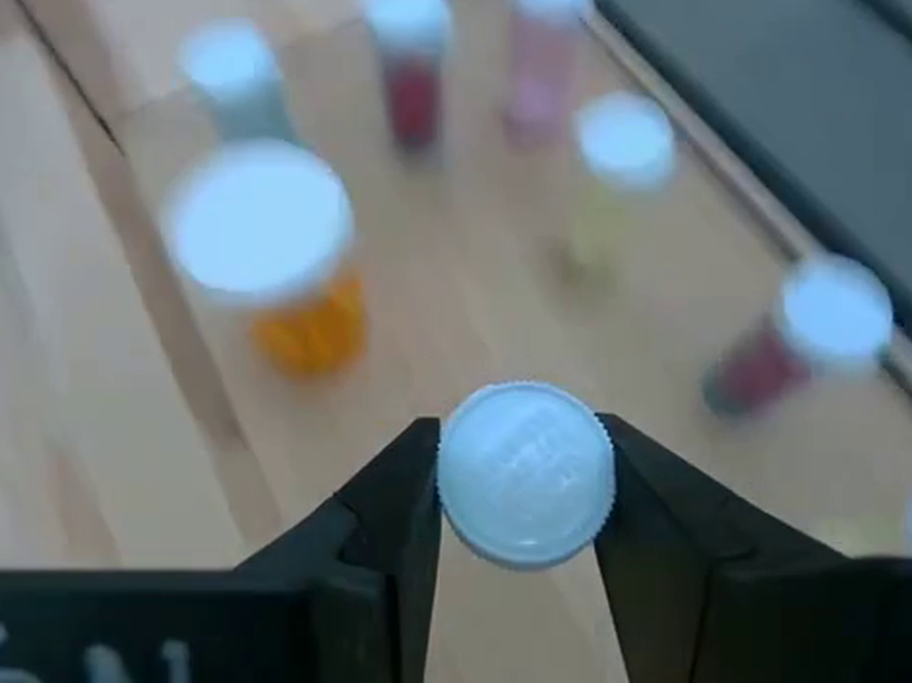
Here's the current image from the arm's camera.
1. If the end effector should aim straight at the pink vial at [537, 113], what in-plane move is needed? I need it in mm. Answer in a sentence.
Centering the claw on the pink vial at [537, 113] means moving it 24 millimeters right and 52 millimeters up.
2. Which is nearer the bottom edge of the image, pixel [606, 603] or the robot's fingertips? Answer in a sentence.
Pixel [606, 603] is closer to the bottom edge than the robot's fingertips.
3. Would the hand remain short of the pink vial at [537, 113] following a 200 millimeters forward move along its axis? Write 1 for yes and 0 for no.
0
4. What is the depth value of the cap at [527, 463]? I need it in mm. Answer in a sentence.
The distance between the camera and the cap at [527, 463] comes out to 90 millimeters.
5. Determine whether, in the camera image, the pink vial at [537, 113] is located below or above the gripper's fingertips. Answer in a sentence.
In the camera image, the pink vial at [537, 113] is above the gripper's fingertips.
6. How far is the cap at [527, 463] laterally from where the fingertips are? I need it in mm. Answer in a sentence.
To line the gripper up with the cap at [527, 463], it needs to move 1 millimeter right.
